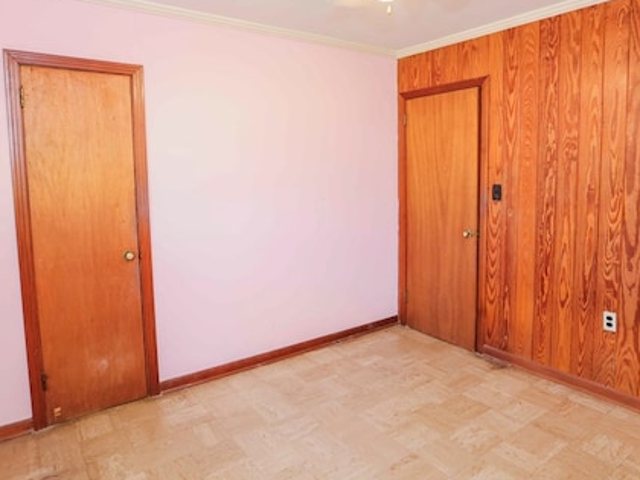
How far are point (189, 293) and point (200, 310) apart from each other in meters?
0.15

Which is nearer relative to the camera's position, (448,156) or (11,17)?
(11,17)

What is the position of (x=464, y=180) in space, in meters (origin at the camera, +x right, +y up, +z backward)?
(1.12, 0.47, -3.36)

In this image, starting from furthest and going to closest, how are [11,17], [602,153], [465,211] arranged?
[465,211], [602,153], [11,17]

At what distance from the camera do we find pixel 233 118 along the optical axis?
9.63 ft

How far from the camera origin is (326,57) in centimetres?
333

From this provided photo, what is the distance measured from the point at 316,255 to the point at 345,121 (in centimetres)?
112

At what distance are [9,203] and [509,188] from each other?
3072 mm

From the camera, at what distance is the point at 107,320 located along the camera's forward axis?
2657mm

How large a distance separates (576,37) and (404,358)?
8.09 feet

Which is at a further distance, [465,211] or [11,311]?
[465,211]

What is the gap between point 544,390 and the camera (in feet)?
9.39

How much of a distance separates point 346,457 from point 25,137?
2.34m

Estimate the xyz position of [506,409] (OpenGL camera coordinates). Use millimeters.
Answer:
(1106, -991, -2665)

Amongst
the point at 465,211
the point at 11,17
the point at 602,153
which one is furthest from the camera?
the point at 465,211

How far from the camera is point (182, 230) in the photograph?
283 centimetres

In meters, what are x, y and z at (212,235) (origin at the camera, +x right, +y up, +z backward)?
(-0.72, 0.04, -2.97)

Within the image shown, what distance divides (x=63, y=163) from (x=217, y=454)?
175 centimetres

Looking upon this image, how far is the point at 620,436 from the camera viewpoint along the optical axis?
93.7 inches

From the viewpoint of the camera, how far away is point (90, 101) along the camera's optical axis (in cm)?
243

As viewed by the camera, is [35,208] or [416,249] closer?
[35,208]

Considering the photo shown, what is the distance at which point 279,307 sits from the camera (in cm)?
336

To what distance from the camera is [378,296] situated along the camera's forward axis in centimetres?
396
